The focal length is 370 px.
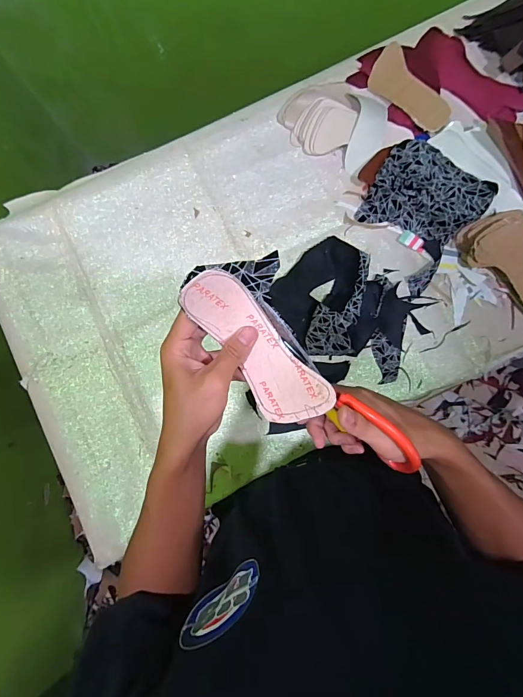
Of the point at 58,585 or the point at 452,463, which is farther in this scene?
the point at 58,585

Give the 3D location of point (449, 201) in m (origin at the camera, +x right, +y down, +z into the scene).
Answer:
(0.293, -0.229, 0.573)

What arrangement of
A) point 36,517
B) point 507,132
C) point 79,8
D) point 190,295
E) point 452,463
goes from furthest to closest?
point 36,517
point 79,8
point 507,132
point 452,463
point 190,295

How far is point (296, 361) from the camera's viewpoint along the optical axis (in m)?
0.318

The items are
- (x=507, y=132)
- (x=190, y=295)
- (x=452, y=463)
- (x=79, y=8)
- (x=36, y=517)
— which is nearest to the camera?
(x=190, y=295)

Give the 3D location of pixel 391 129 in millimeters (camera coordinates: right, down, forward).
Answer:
(220, -372, 625)

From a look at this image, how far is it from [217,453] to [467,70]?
0.801m

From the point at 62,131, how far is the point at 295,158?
892 millimetres

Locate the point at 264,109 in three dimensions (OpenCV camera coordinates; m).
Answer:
(0.006, -0.425, 0.652)

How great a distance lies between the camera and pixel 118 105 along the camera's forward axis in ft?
3.553

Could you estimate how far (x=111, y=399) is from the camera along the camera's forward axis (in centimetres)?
62.1

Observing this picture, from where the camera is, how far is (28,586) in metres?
0.955

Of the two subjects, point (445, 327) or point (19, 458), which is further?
point (19, 458)

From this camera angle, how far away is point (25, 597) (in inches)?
37.11

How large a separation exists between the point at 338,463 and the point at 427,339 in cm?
26.1

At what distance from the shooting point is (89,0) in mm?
822

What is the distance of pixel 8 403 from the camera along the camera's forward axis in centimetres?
94.2

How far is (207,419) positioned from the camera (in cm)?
30.5

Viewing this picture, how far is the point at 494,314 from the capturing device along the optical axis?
1.999 feet

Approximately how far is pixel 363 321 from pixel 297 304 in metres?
0.113

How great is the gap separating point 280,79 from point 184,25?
0.256 meters

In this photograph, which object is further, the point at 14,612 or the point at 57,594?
the point at 57,594

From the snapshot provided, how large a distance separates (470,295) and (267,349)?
1.481ft
